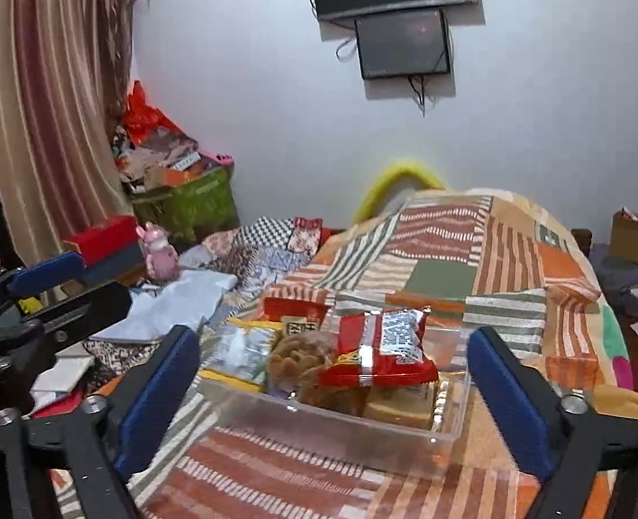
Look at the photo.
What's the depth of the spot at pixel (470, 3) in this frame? 111.5 centimeters
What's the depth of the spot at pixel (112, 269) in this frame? 114.6 centimeters
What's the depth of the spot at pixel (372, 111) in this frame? 153.5 centimeters
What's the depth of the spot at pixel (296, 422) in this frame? 30.3 centimeters
